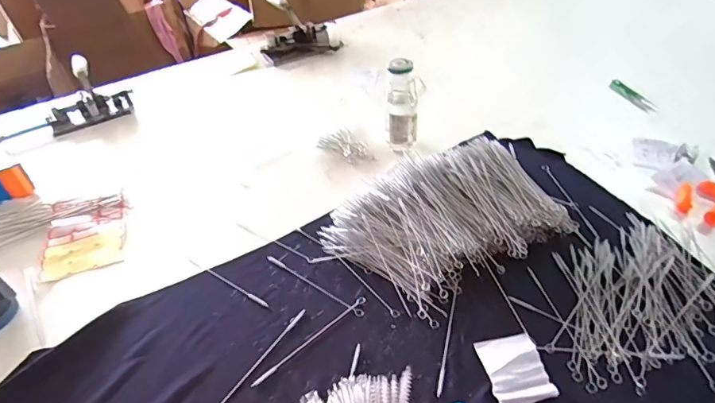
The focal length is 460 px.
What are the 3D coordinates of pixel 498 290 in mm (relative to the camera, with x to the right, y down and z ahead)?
(176, 111, 574)

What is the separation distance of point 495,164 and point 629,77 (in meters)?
1.243

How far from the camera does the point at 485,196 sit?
2.144 feet

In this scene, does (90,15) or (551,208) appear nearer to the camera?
(551,208)

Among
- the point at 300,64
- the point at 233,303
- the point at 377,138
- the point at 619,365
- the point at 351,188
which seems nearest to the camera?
the point at 619,365

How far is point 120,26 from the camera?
186.7cm

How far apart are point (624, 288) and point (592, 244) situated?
0.075 m

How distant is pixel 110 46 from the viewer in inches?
74.56

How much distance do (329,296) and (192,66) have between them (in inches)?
29.73

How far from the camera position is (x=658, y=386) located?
19.09 inches

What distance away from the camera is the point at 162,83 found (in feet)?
3.417

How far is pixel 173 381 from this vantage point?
52.8cm

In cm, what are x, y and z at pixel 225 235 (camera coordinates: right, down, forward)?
(-20.2, 5.2, 70.2)

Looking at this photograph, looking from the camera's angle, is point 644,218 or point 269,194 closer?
point 644,218

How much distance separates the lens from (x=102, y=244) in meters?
0.692

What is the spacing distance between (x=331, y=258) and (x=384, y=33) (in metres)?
0.768

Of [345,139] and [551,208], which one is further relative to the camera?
[345,139]

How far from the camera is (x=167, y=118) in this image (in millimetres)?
970

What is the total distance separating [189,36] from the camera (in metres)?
2.122

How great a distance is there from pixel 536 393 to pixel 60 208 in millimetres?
751

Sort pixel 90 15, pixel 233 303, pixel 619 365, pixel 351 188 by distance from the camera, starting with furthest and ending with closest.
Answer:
pixel 90 15 → pixel 351 188 → pixel 233 303 → pixel 619 365

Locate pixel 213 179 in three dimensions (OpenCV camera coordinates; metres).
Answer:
(-0.248, -0.038, 0.788)

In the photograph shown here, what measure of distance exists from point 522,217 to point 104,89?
0.884 m
